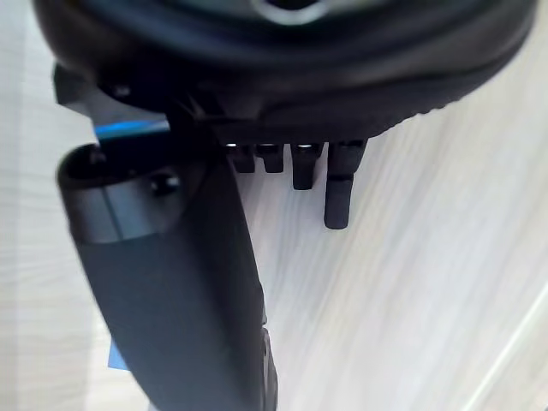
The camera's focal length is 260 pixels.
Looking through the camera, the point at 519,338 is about 102 mm away.
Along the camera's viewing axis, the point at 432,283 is 122 mm out.
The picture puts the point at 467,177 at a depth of 114 mm.
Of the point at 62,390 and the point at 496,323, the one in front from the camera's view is the point at 496,323.
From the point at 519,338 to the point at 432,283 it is 36 mm.
